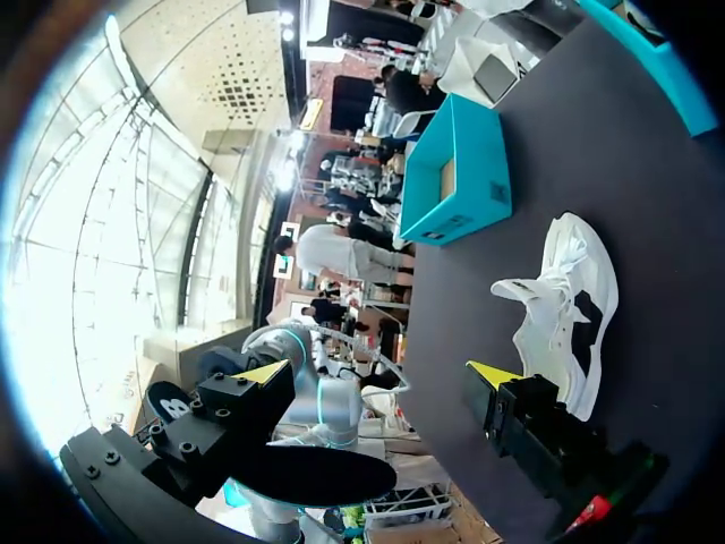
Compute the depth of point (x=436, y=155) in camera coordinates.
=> 70 cm
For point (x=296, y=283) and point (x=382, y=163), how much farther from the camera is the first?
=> 200 cm
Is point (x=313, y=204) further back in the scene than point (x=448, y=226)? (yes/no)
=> Yes
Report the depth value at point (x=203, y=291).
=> 519 cm
